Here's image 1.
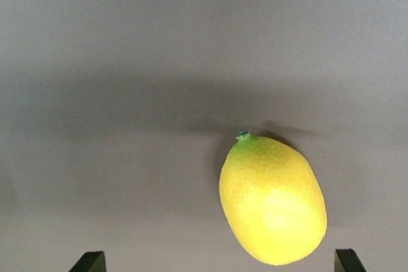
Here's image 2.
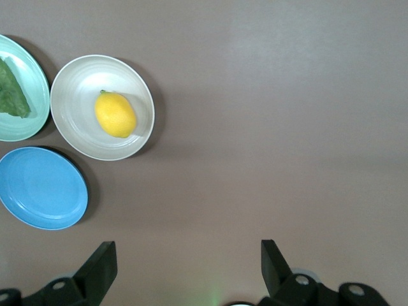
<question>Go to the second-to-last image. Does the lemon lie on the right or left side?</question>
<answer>right</answer>
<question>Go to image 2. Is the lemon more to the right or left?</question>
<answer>left</answer>
